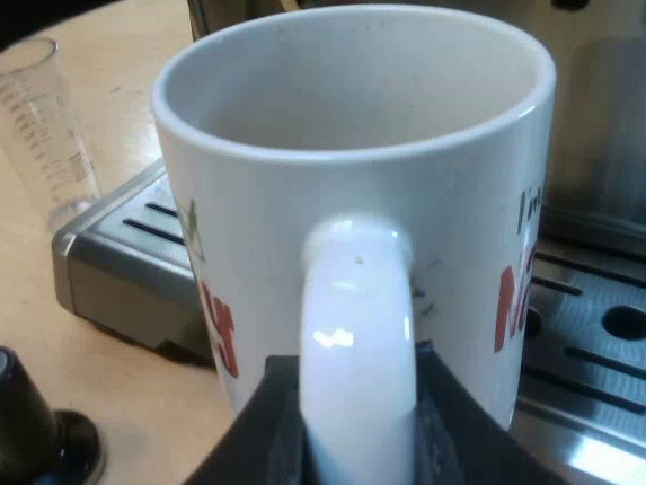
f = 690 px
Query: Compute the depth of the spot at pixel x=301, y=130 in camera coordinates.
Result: 18.5 cm
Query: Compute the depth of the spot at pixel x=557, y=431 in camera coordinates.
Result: 23.7 cm
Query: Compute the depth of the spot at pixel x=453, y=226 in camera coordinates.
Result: 12.9 cm
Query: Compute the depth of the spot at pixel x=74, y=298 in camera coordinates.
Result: 35.4 cm
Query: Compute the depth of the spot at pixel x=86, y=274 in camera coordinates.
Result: 34.0 cm
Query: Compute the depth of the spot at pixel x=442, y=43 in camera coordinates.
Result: 17.2 cm
